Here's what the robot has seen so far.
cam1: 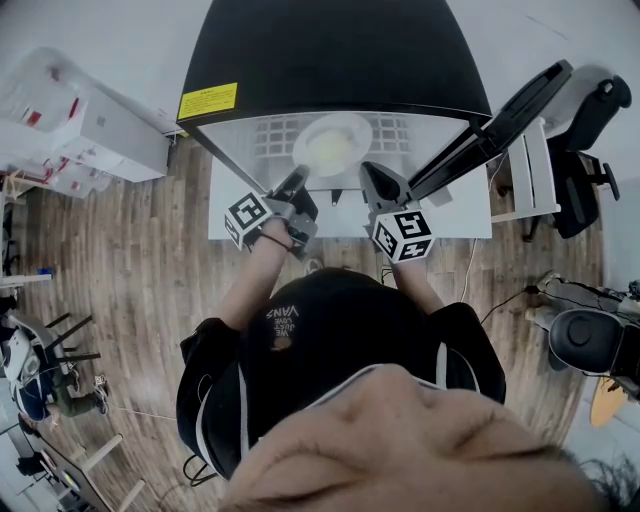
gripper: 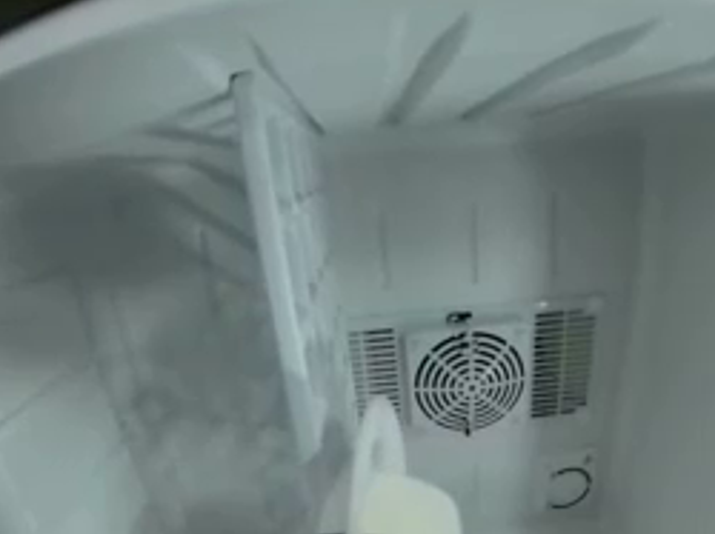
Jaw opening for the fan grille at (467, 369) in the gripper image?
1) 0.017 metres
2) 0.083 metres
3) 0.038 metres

2

